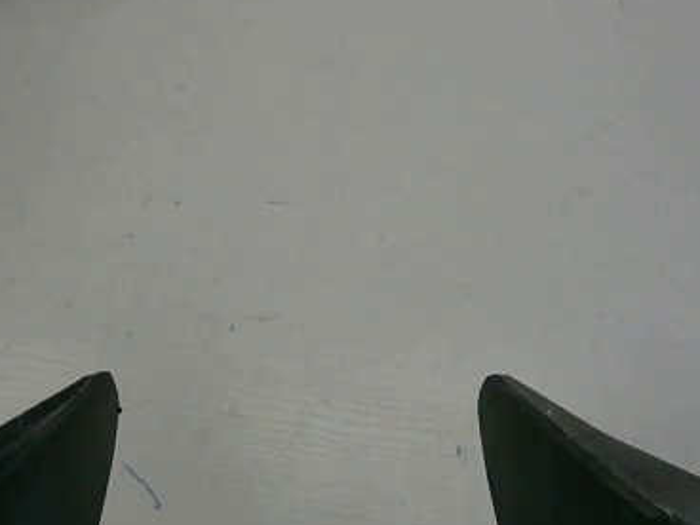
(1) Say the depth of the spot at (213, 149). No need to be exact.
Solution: 37 centimeters
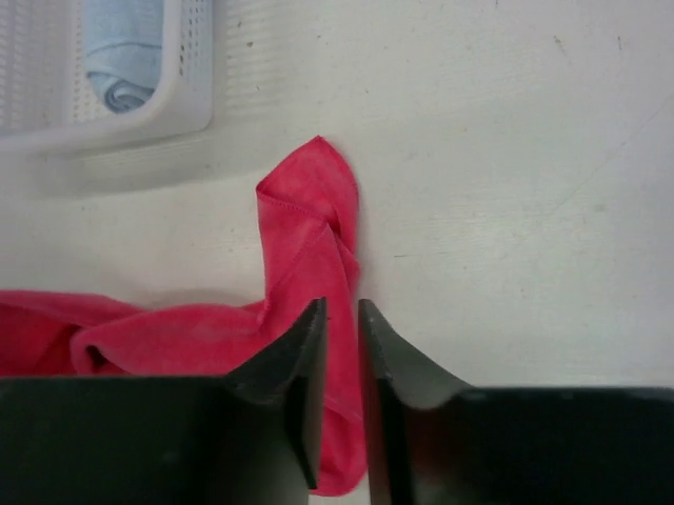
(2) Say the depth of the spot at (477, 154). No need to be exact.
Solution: 33 centimeters
